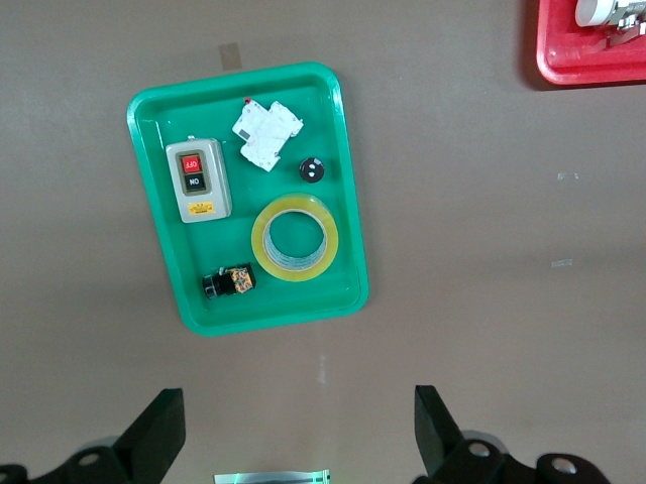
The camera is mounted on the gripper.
**Question:** How far is the green tray at (304, 100) from my fingertips, in inches? Roughly is fine. Reply in plain English.
**Answer:** The straight-line distance between the gripper tips and the green tray at (304, 100) is 16 inches.

